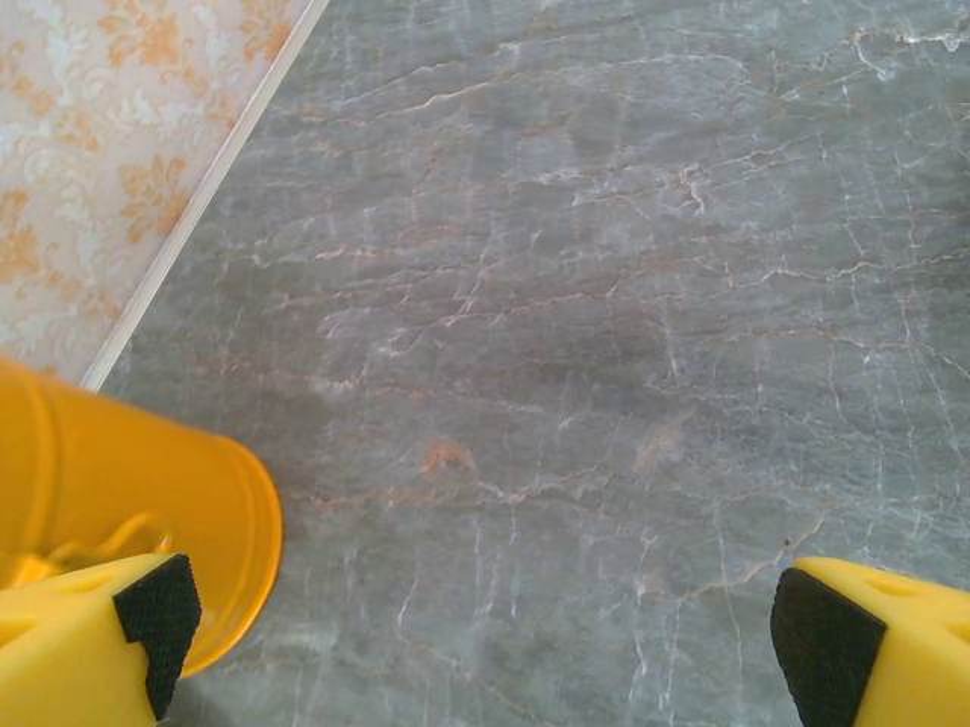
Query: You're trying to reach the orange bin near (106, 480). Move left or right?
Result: Left
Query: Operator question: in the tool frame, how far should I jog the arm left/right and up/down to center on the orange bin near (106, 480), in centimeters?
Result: Left by 9.8 cm / down by 2.1 cm
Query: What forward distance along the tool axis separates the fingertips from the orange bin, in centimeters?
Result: Around 5.3 cm
